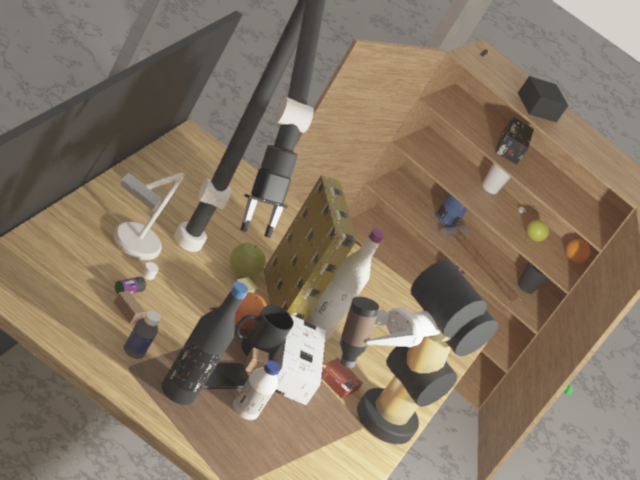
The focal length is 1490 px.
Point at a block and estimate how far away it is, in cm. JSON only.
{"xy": [256, 359], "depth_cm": 316.1}
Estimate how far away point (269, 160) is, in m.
2.889
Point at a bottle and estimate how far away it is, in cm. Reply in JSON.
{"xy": [203, 349], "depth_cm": 291.7}
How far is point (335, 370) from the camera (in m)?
3.280
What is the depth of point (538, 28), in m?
6.997
